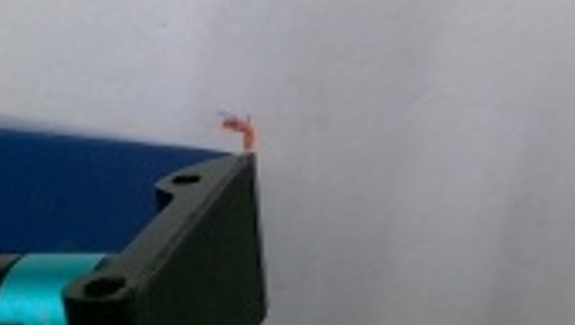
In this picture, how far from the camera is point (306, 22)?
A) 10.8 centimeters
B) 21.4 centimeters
B

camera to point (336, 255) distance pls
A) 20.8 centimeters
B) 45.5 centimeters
A

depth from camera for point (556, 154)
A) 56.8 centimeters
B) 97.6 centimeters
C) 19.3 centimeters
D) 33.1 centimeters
C

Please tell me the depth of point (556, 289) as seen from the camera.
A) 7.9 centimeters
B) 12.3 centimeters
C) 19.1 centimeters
C

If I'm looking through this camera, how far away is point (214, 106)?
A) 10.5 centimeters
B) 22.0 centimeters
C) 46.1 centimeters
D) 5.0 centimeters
B

